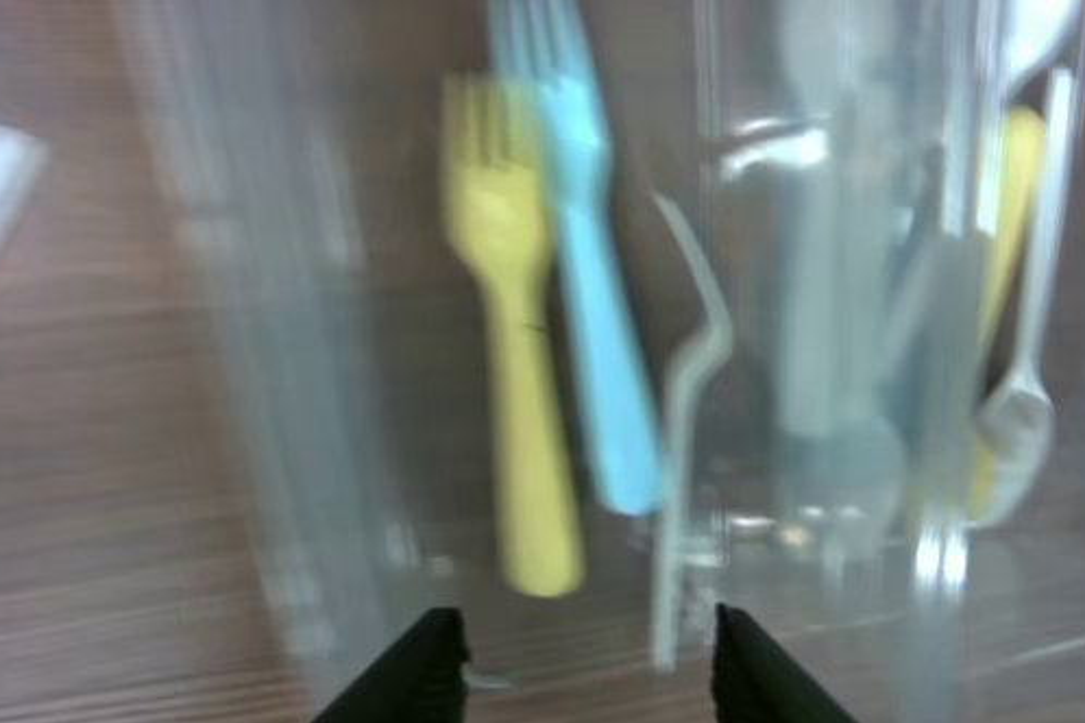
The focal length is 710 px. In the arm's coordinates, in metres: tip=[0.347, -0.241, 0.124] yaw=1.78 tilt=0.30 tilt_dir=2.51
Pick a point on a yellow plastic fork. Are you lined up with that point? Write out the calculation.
Yellow plastic fork: pixel (493, 175)
Where the gripper would land: (497, 404)
Error right in the image ≈ -0.001 m
Error up in the image ≈ 0.064 m
Image right, in the arm's axes = (cos(yaw), sin(yaw)) = (cos(1.78), sin(1.78)) = (-0.208, 0.978)
Image up, in the arm's axes = (-sin(yaw), cos(yaw)) = (-0.978, -0.208)
Move = error right × image right + error up × image up = -0.001 × (-0.208, 0.978) + 0.064 × (-0.978, -0.208) = (-0.062, -0.014) m
New position = tip + move = (0.347, -0.241) + (-0.062, -0.014) = (0.285, -0.255) m
Distance to move = √((-0.062)² + (-0.014)²) = 0.064 m
Lined up (within 0.02 m)? 0.064 ≥ 0.02, so no
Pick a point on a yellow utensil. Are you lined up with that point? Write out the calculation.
Yellow utensil: pixel (1025, 131)
Where the gripper would land: (497, 404)
Error right in the image ≈ 0.172 m
Error up in the image ≈ 0.082 m
Image right, in the arm's axes = (cos(yaw), sin(yaw)) = (cos(1.78), sin(1.78)) = (-0.208, 0.978)
Image up, in the arm's axes = (-sin(yaw), cos(yaw)) = (-0.978, -0.208)
Move = error right × image right + error up × image up = 0.172 × (-0.208, 0.978) + 0.082 × (-0.978, -0.208) = (-0.116, 0.151) m
New position = tip + move = (0.347, -0.241) + (-0.116, 0.151) = (0.231, -0.090) m
Distance to move = √((-0.116)² + 0.151²) = 0.190 m
Lined up (within 0.02 m)? 0.190 ≥ 0.02, so no
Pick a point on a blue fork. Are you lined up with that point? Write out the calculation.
Blue fork: pixel (541, 55)
Where the gripper would land: (497, 404)
Error right in the image ≈ 0.015 m
Error up in the image ≈ 0.097 m
Image right, in the arm's axes = (cos(yaw), sin(yaw)) = (cos(1.78), sin(1.78)) = (-0.208, 0.978)
Image up, in the arm's axes = (-sin(yaw), cos(yaw)) = (-0.978, -0.208)
Move = error right × image right + error up × image up = 0.015 × (-0.208, 0.978) + 0.097 × (-0.978, -0.208) = (-0.098, -0.006) m
New position = tip + move = (0.347, -0.241) + (-0.098, -0.006) = (0.249, -0.247) m
Distance to move = √((-0.098)² + (-0.006)²) = 0.098 m
Lined up (within 0.02 m)? 0.098 ≥ 0.02, so no
